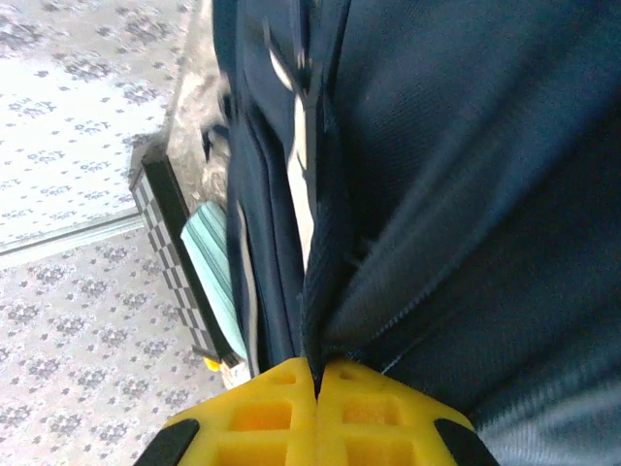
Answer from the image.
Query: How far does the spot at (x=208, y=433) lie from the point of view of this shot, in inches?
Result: Estimated at 2.4 inches.
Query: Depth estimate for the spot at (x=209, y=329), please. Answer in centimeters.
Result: That's 62.5 centimeters.
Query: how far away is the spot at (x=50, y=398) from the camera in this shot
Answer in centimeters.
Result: Around 71.5 centimeters.
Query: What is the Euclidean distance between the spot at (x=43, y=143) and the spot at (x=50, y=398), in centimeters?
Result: Somewhere around 49.6 centimeters.
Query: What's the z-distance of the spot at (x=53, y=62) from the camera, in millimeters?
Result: Estimated at 412 millimeters.
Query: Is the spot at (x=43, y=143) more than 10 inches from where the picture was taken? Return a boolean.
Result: true
